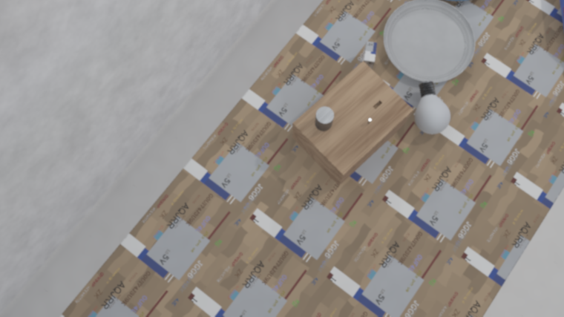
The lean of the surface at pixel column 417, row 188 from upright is 90 deg.
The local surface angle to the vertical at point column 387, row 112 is 90 deg.
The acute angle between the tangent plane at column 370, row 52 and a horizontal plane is 0 deg.
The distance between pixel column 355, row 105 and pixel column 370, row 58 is 4.0 inches.
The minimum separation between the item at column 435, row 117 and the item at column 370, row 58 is 3.3 inches.
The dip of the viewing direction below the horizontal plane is 76 deg.
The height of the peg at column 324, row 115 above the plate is 1.5 inches.
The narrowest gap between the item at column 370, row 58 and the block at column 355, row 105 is 0.5 inches.
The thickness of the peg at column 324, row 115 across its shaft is 1.1 inches.
